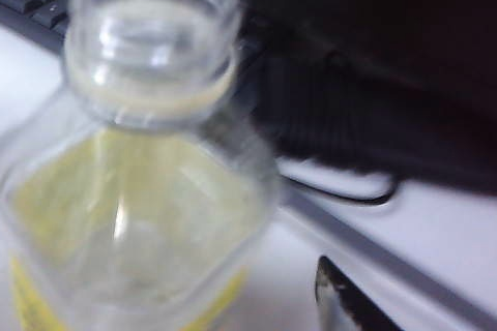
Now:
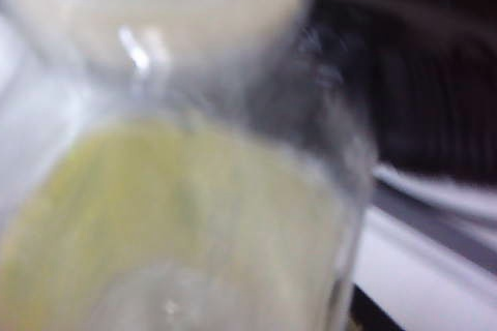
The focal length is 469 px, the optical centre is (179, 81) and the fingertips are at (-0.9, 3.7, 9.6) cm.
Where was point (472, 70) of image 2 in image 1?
[335, 76]
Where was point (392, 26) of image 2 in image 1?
[283, 31]
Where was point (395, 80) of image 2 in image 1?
[276, 80]
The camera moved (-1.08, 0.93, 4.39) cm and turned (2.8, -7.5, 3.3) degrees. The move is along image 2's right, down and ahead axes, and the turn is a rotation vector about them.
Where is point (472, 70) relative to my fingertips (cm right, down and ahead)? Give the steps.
In image 1: (335, 76)
Lens distortion: small
Without the rotation = (335, 76) rotated by (-2.8, 7.5, -3.3) degrees = (407, 88)
Parallax in x = 407 - 472 = -65 px
Pixels from centre = 407 - 179 = 228 px
Depth = (focal length · move right - pixels from centre · move ahead) / parallax = (469 · (-1.08) - 228 · 4.39) / (-65) = (-506.52 - 1000.92) / (-65) = -1507.44 / (-65) = 23.2 cm
Right of the camera ≈ 14.3 cm
Down from the camera ≈ -0.5 cm
Offset = (right, down, depth) - fingertips = (14.3, -0.5, 23.2) - (-0.9, 3.7, 9.6) = (15.2, -4.2, 13.6) cm
If I closed now, would that point be between the fingertips? no
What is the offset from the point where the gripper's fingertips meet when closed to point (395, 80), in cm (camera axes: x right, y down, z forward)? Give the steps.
In image 1: (276, 80)
Lens distortion: small
Without the rotation = (276, 80) rotated by (-2.8, 7.5, -3.3) degrees = (343, 96)
Parallax in x = 343 - 395 = -52 px
Pixels from centre = 343 - 179 = 164 px
Depth = (focal length · move right - pixels from centre · move ahead) / parallax = (469 · (-1.08) - 164 · 4.39) / (-52) = (-506.52 - 719.96) / (-52) = -1226.48 / (-52) = 23.6 cm
Right of the camera = (x - centre x) · depth / focal length = (395 - 179) · 23.6 / 469 = 10.9 cm
Down from the camera = (y - centre y) · depth / focal length = (80 - 81) · 23.6 / 469 = -0.1 cm
Offset = (right, down, depth) - fingertips = (10.9, -0.1, 23.6) - (-0.9, 3.7, 9.6) = (11.8, -3.8, 14.0) cm
If I closed now, would that point be between the fingertips? no
